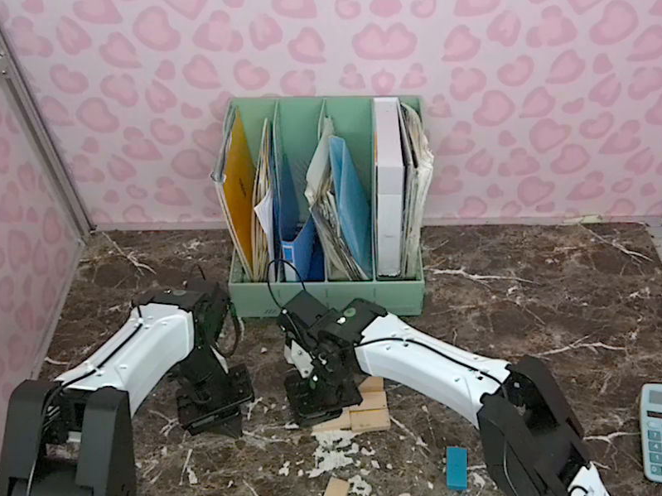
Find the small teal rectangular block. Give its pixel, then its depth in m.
(458, 459), 0.916 m
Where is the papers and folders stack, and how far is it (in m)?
(306, 202), 0.957 m
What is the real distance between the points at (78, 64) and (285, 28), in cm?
34.3
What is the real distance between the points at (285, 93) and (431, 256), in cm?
40.0
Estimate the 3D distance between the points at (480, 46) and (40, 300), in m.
0.887
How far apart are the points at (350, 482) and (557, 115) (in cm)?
71.3
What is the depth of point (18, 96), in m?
1.009
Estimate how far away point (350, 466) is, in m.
0.920
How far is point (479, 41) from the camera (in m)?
0.990
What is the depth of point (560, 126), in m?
1.111
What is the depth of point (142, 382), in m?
0.580
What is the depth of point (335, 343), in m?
0.729
